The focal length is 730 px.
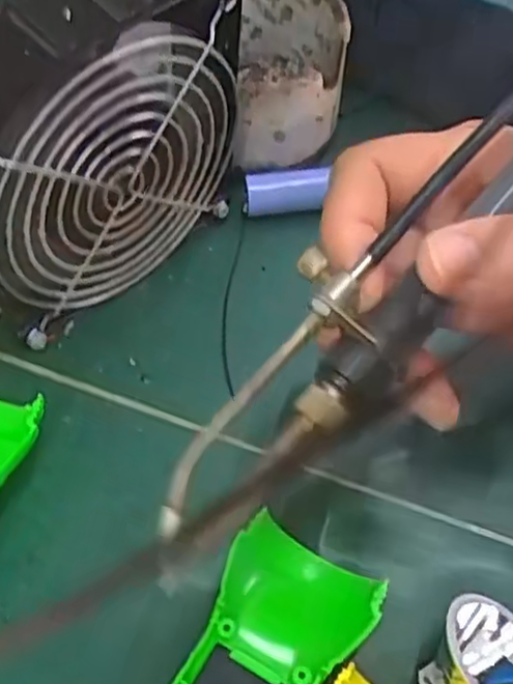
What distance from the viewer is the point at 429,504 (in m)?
0.28

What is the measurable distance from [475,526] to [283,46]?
0.26 metres

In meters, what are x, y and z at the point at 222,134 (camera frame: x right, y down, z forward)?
(-0.014, -0.082, 0.299)

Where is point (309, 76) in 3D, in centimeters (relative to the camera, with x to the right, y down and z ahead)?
(2.2, -11.2, 32.3)

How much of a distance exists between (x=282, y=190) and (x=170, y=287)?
68 millimetres

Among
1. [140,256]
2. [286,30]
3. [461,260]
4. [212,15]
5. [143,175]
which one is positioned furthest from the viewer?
[286,30]

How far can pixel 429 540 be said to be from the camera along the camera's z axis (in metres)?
0.27

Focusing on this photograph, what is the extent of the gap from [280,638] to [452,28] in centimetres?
27.1

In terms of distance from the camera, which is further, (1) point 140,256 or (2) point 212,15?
(1) point 140,256

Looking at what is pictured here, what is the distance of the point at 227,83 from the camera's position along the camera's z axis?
277mm

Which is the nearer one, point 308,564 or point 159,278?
point 308,564

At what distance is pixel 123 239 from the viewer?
29.7cm

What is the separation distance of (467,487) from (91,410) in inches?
6.01

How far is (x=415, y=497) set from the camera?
0.28 m

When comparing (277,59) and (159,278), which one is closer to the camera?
(159,278)

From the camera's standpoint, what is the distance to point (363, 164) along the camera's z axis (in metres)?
0.21

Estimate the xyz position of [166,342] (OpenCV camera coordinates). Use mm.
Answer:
(-39, 0, 312)

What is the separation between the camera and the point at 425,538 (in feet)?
0.90

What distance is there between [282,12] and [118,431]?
22.4 centimetres

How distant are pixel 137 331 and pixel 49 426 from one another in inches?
2.24

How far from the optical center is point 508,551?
271mm

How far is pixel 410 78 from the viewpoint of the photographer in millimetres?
379

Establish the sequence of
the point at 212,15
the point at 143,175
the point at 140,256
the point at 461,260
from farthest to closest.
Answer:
the point at 140,256 → the point at 143,175 → the point at 212,15 → the point at 461,260
